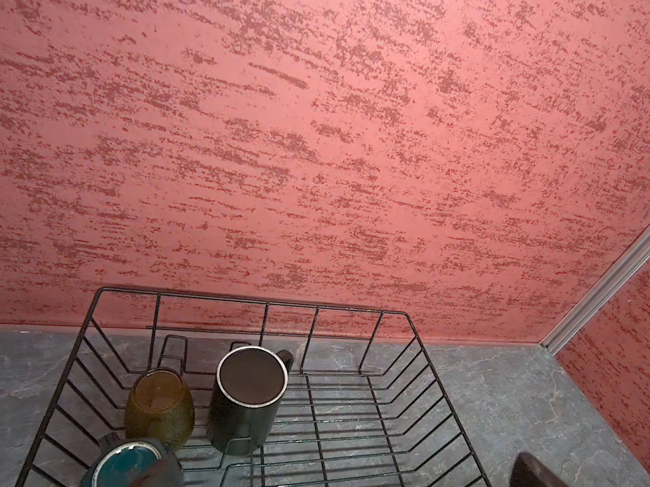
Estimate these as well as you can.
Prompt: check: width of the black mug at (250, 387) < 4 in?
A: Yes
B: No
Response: A

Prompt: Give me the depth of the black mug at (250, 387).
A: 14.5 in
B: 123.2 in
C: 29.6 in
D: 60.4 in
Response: A

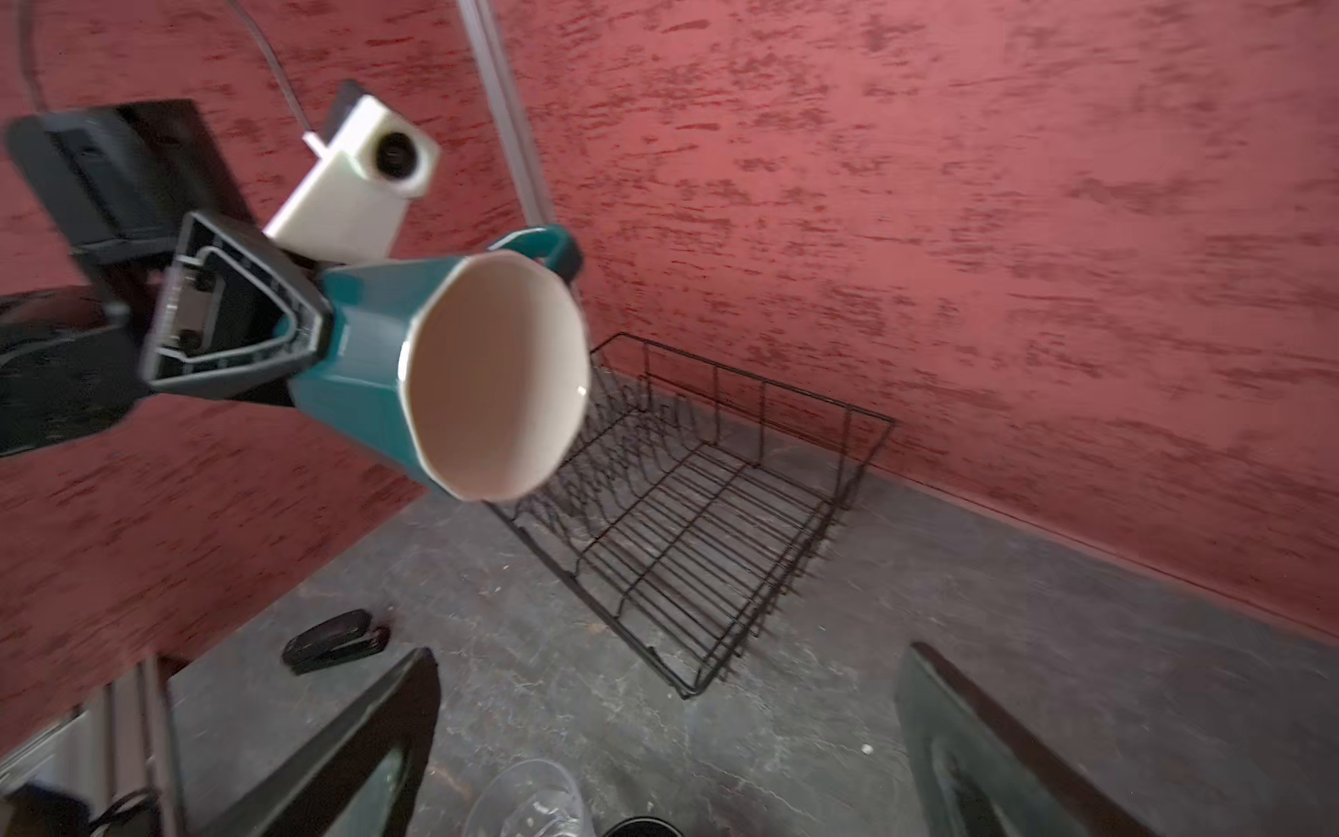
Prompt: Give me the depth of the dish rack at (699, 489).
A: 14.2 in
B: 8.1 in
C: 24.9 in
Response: C

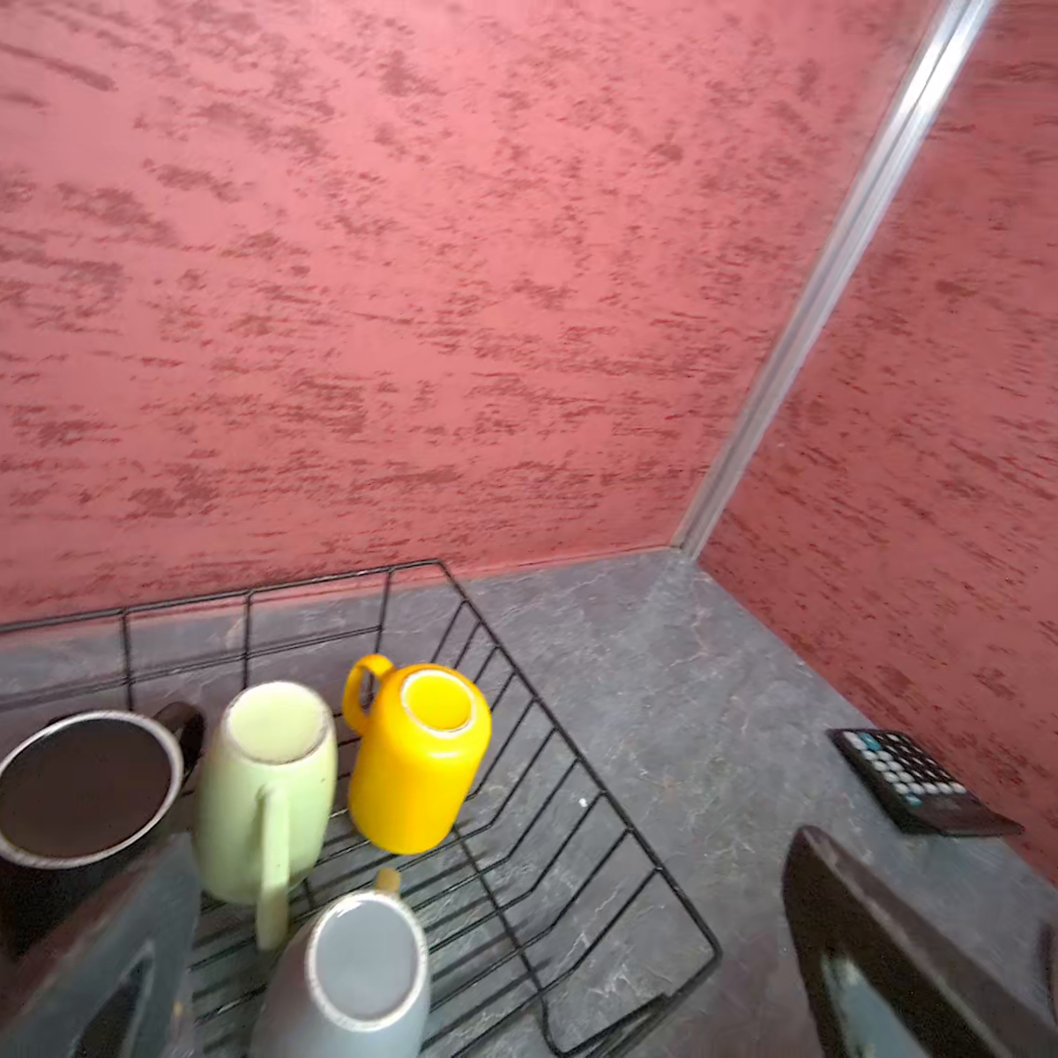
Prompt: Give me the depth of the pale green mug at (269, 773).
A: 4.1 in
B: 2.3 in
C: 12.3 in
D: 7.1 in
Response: C

